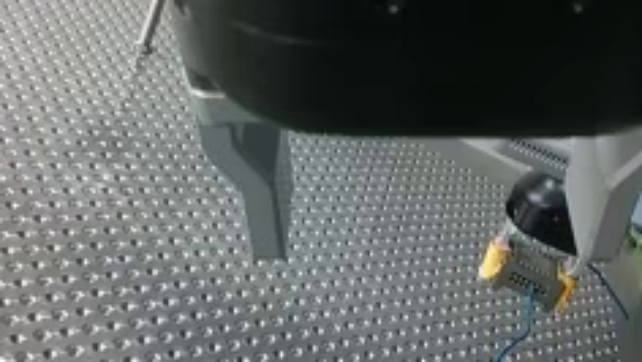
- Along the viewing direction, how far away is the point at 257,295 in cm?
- Approximately 58.9 cm
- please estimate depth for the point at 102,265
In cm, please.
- Approximately 55.2 cm
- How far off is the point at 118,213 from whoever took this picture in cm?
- Approximately 59.9 cm
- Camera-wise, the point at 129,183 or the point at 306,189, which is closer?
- The point at 129,183
